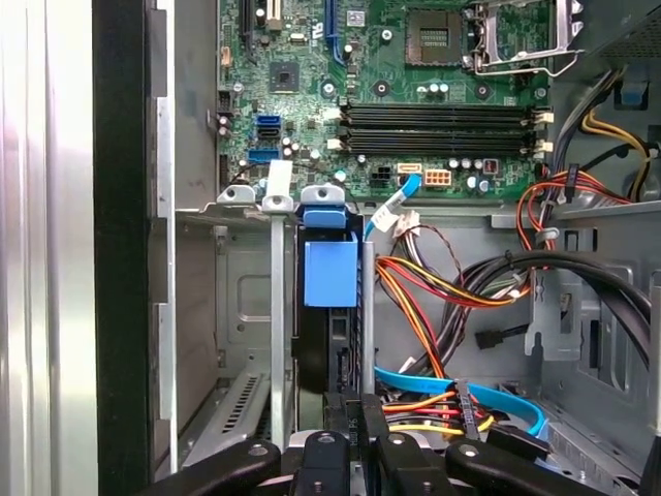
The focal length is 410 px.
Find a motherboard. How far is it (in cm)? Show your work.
Location: (362, 92)
Endpoints: (218, 100), (546, 100)
Apparent size = 546 - 218 = 328 px
Physical size ≈ 24.5 cm
Depth = focal length × physical size / apparent size = 410 × 24.5 / 328 = 30.6 cm
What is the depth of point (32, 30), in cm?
31.5
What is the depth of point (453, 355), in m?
0.327
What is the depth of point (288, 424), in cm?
17.3
